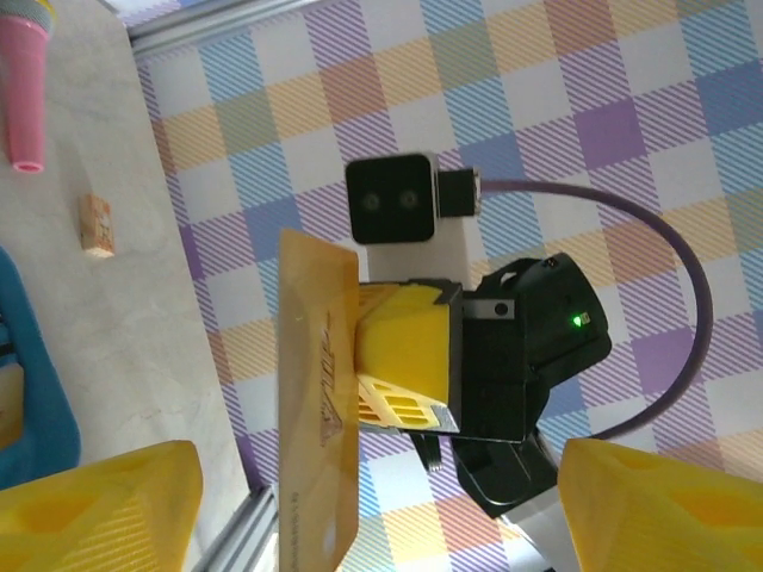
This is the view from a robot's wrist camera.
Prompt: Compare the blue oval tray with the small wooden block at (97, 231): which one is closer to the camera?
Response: blue oval tray

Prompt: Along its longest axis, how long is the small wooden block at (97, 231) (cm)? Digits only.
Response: 6.4

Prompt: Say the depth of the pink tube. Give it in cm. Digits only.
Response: 40.8

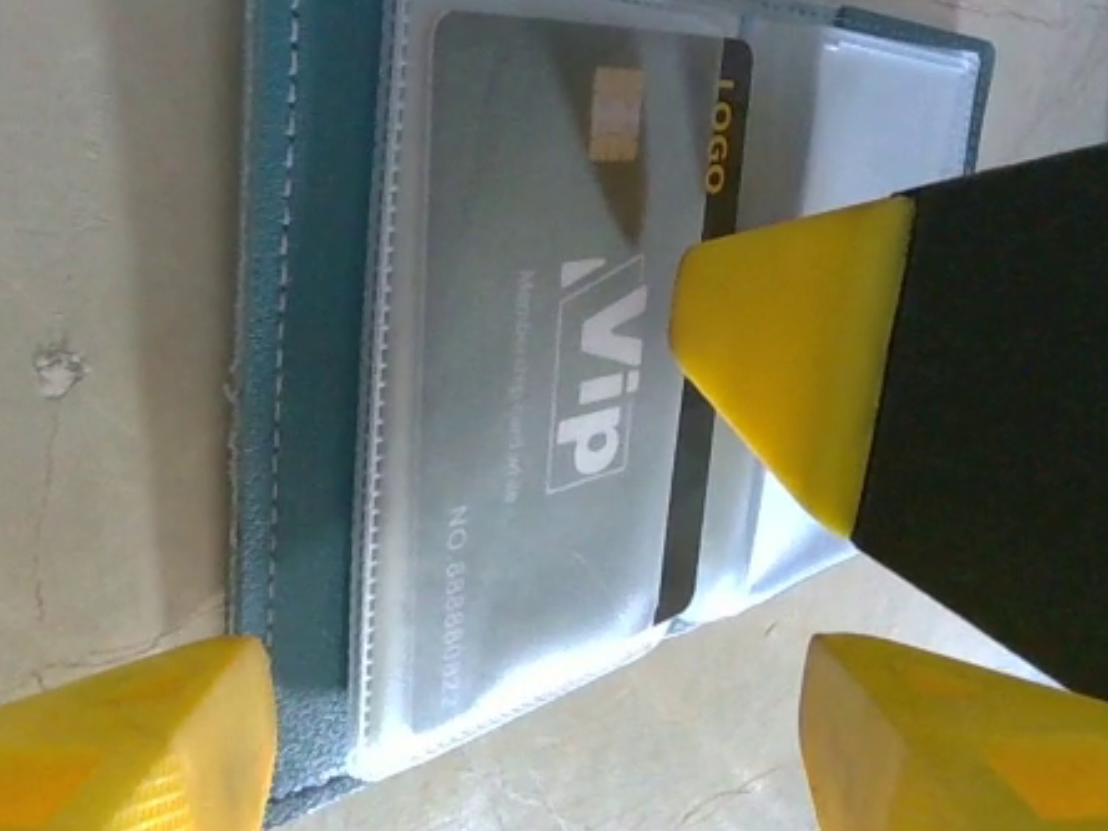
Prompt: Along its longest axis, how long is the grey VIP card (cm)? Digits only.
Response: 8.0

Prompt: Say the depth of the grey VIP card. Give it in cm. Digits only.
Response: 11.3

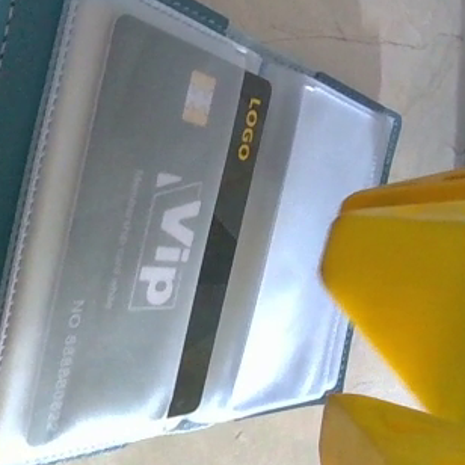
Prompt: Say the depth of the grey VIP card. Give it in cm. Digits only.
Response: 12.2

